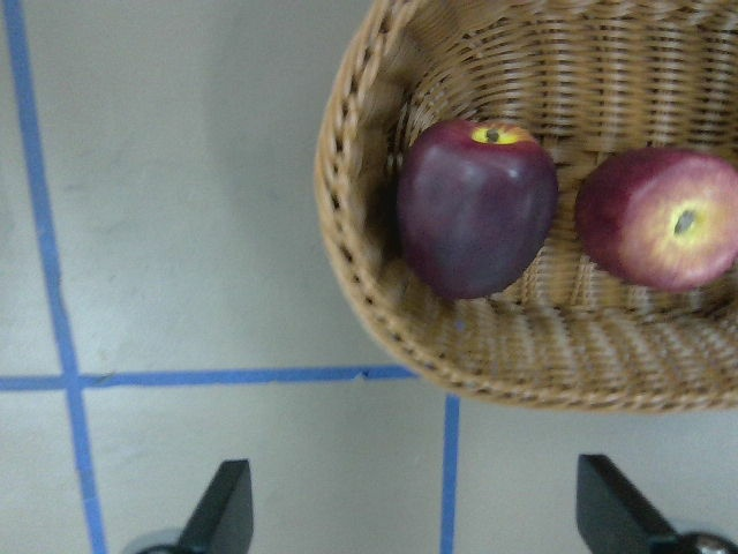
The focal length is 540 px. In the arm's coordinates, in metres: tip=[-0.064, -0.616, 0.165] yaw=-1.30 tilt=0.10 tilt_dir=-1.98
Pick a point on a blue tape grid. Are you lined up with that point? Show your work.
Blue tape grid: pixel (73, 383)
Where the gripper would land: (369, 322)
Gap right in the image ~ -0.181 m
Gap up in the image ~ -0.032 m
Image right, in the arm's axes = (cos(yaw), sin(yaw)) = (cos(-1.30), sin(-1.30)) = (0.267, -0.964)
Image up, in the arm's axes = (-sin(yaw), cos(yaw)) = (0.964, 0.267)
Move = gap right * image right + gap up * image up = -0.181 * (0.267, -0.964) + (-0.032) * (0.964, 0.267) = (-0.079, 0.166) m
Target = tip + move = (-0.064, -0.616) + (-0.079, 0.166) = (-0.143, -0.450) m
Length of the move = sqrt((-0.079)**2 + 0.166**2) = 0.184 m
Lined up (within 0.02 m)? 0.184 >= 0.02, so no
